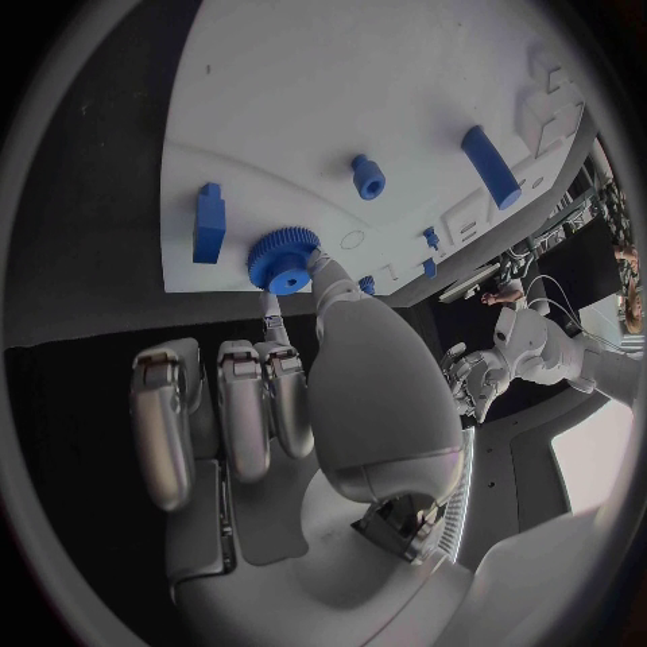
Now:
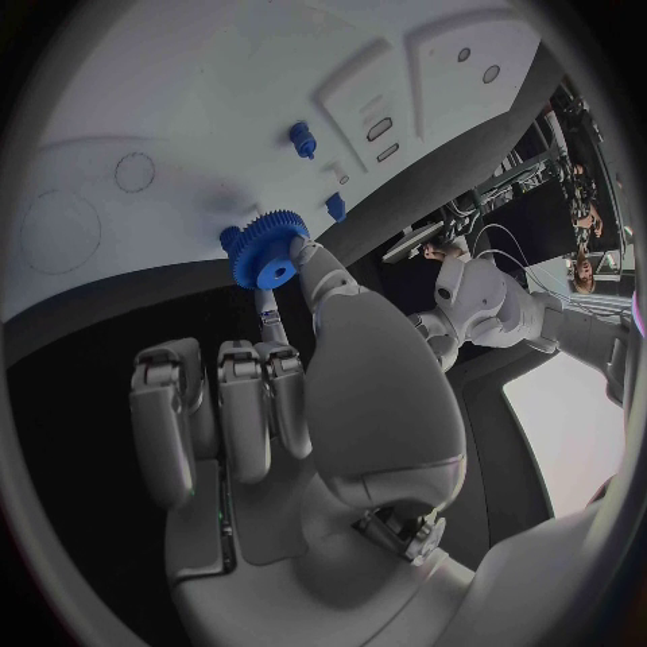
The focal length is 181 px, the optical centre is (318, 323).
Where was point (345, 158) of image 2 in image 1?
[443, 240]
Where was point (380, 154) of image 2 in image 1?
[464, 238]
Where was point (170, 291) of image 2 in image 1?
[304, 310]
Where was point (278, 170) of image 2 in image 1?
[409, 248]
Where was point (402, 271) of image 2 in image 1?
[457, 312]
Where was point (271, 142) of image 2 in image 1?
[414, 235]
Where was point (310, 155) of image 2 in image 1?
[436, 249]
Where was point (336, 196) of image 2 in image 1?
[431, 260]
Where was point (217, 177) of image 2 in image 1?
[382, 249]
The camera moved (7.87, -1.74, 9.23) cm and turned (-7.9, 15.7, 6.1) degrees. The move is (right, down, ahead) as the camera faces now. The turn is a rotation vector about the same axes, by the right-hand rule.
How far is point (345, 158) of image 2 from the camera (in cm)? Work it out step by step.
Match in image 1: (443, 240)
Lens distortion: too large to triangulate
Estimated depth ≈ 14.0 cm
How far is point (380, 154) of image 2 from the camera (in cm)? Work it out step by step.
Match in image 1: (464, 238)
Lens distortion: too large to triangulate
Estimated depth ≈ 13.9 cm
